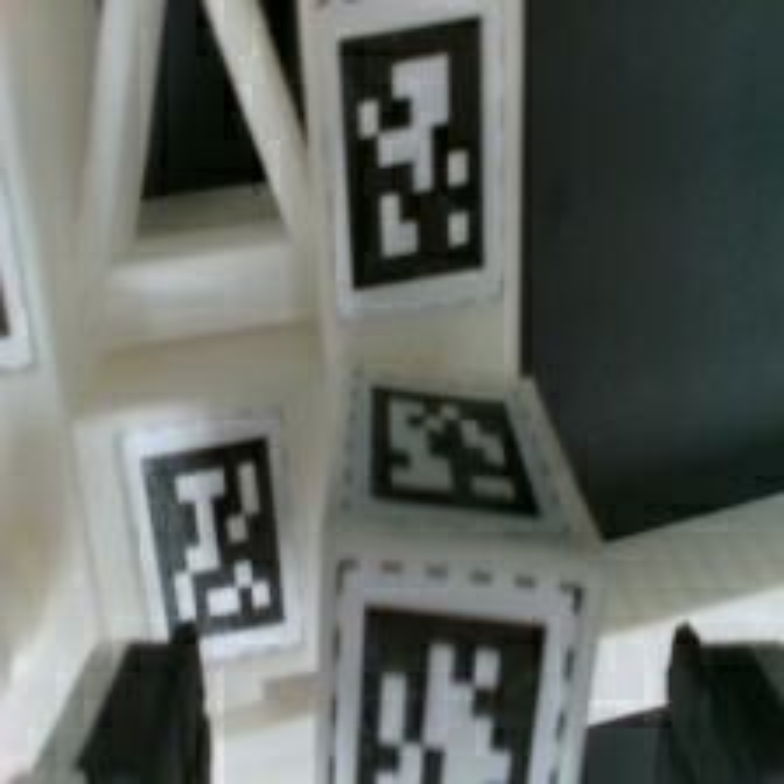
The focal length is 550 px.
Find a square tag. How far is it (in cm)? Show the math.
Position in the image: (211, 505)
Opposite edges: (141, 547), (287, 531)
Span in pixels = sqrt((287 - 141)^2 + (547 - 531)^2) = 147 px
Actual span: about 2.4 cm
Distance = focal length * actual span / span in pixels = 550 * 2.4 / 147 = 9.0 cm
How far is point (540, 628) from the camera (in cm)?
6.2
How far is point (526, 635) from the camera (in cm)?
6.3
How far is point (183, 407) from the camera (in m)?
0.089
